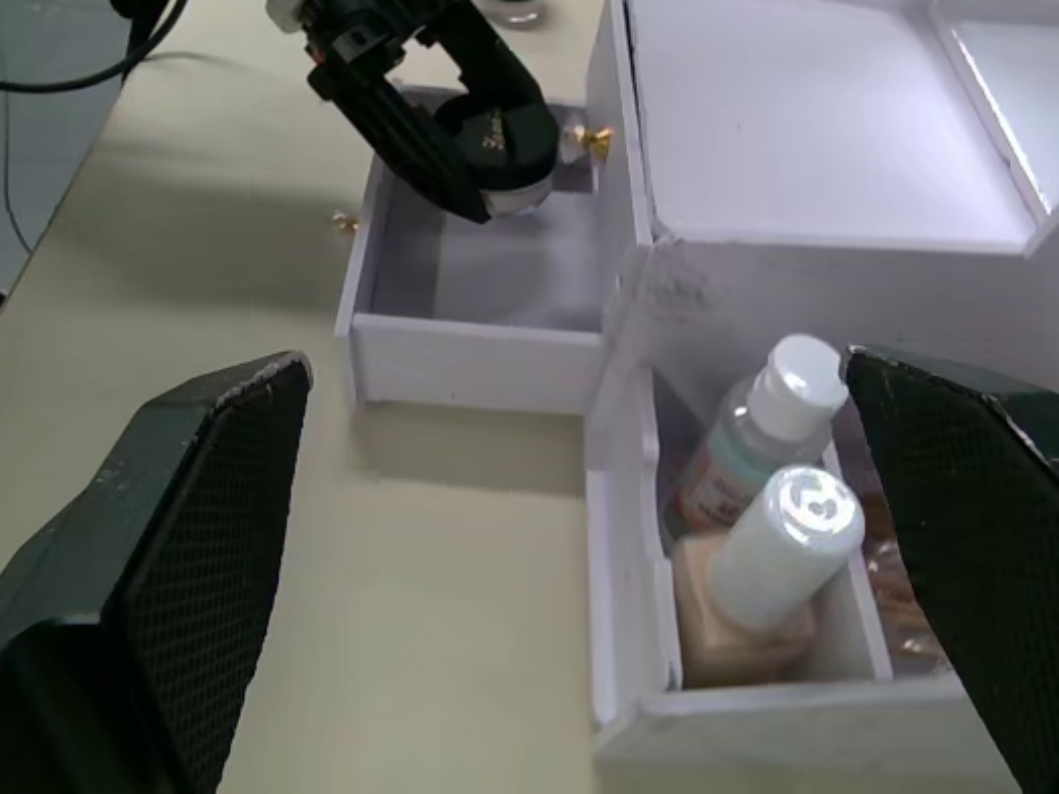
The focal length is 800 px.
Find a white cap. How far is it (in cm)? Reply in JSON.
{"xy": [799, 390], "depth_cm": 20.8}
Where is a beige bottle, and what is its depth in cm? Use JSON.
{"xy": [748, 580], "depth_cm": 19.5}
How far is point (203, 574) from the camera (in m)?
0.07
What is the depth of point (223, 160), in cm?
39.2
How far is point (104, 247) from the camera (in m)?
0.35
